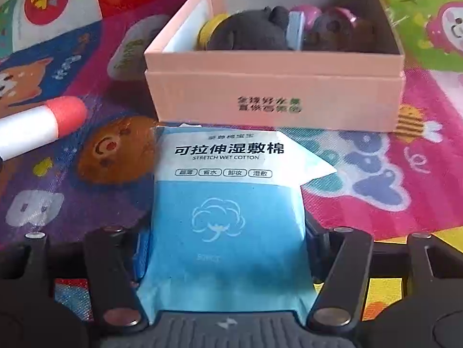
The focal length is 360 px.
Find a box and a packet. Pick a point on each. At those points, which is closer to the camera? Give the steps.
Box: pixel (255, 88), depth ≈ 26.6 cm
Packet: pixel (228, 248), depth ≈ 9.9 cm
Comparison: 9.9 < 26.6
Closer: packet
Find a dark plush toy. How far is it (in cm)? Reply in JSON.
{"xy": [250, 30], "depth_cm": 27.9}
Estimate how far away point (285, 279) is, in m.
0.09
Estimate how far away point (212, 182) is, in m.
0.11
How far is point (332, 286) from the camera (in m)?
0.07
